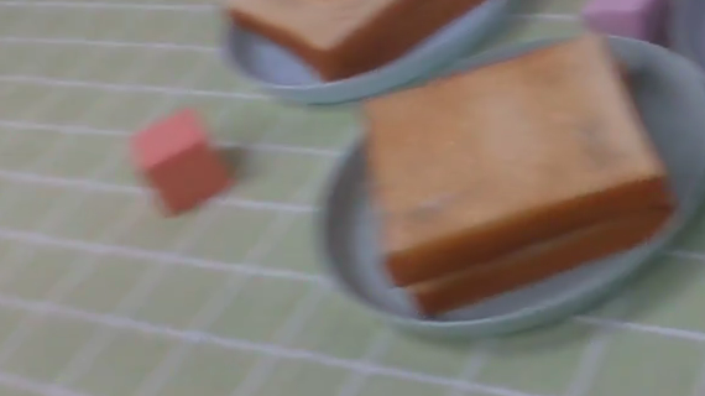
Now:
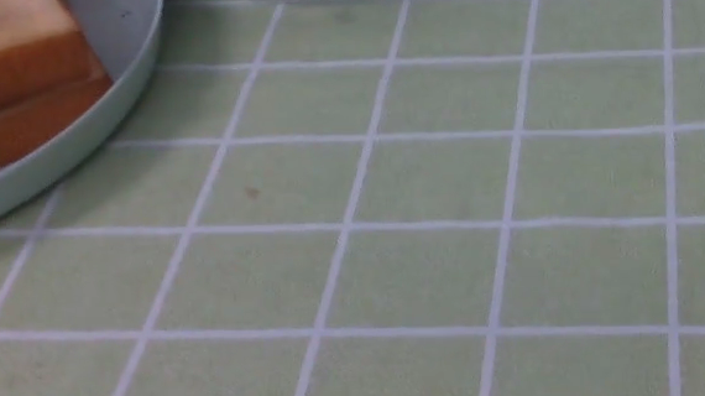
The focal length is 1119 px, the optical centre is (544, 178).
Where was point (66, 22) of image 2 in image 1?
[647, 165]
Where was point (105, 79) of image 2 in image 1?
[673, 204]
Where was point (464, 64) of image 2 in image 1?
out of view
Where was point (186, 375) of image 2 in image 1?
out of view
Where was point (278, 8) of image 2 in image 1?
out of view
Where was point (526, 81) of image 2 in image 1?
out of view
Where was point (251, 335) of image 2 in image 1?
out of view
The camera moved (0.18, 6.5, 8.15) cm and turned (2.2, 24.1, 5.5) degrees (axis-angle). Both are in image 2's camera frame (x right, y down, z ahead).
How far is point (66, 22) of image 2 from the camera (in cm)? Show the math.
Match in image 1: (647, 165)
Lens distortion: small
Corrected for the turn = (647, 165) rotated by (-2.2, -24.1, -5.5) degrees = (163, 222)
Disparity in y = 222 - 22 = 200 px
Pixels from centre = 222 - 178 = 44 px
Depth = (focal length * move down - pixels from centre * move ahead) / disparity = (1119 * 6.5 - 44 * 8.15) / 200 = (7273.5 - 358.6) / 200 = 6914.9 / 200 = 34.6 cm
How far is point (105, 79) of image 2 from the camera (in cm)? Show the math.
Match in image 1: (673, 204)
Lens distortion: small
Corrected for the turn = (673, 204) rotated by (-2.2, -24.1, -5.5) degrees = (195, 260)
Disparity in y = 260 - 79 = 181 px
Pixels from centre = 260 - 178 = 82 px
Depth = (focal length * move down - pixels from centre * move ahead) / disparity = (1119 * 6.5 - 82 * 8.15) / 181 = (7273.5 - 668.3) / 181 = 6605.2 / 181 = 36.5 cm
